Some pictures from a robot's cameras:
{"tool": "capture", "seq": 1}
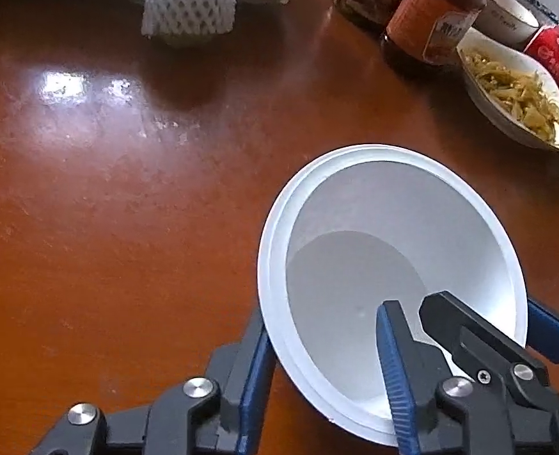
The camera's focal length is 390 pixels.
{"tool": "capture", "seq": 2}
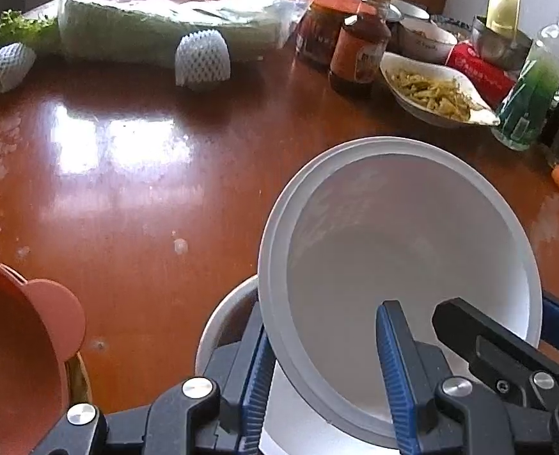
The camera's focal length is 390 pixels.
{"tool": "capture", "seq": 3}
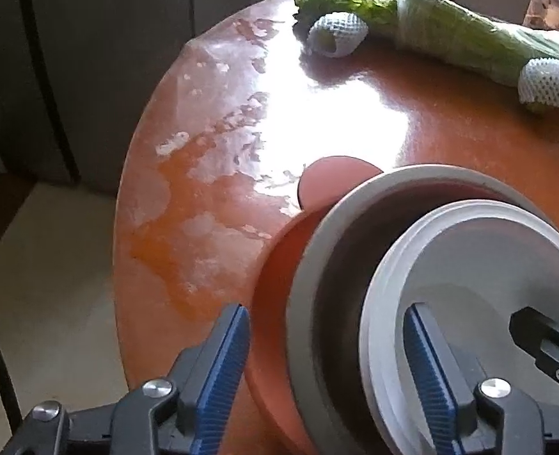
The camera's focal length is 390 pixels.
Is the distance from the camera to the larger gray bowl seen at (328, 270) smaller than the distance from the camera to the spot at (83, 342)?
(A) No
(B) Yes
(B) Yes
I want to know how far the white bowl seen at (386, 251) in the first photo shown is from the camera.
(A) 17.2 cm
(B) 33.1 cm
(A) 17.2 cm
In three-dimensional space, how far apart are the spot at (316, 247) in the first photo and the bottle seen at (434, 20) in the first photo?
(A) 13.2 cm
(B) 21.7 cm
(B) 21.7 cm
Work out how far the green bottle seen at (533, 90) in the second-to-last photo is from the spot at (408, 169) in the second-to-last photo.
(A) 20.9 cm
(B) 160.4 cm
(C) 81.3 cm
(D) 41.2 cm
(D) 41.2 cm
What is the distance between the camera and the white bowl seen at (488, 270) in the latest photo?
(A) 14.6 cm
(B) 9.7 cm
(A) 14.6 cm
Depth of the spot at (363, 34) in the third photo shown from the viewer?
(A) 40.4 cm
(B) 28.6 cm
(A) 40.4 cm
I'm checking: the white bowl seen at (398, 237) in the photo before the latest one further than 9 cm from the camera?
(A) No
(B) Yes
(B) Yes
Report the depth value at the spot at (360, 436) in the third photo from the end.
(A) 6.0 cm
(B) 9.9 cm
(B) 9.9 cm
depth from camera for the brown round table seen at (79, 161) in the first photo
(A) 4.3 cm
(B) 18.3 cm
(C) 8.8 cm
(B) 18.3 cm
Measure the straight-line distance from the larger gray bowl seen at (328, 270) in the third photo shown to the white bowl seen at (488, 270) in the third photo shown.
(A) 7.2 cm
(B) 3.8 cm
(A) 7.2 cm
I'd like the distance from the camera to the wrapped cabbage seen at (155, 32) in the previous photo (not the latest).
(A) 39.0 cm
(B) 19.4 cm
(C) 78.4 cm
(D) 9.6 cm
(A) 39.0 cm
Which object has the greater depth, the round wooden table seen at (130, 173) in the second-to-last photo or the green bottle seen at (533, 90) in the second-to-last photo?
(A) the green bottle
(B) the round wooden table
(A) the green bottle
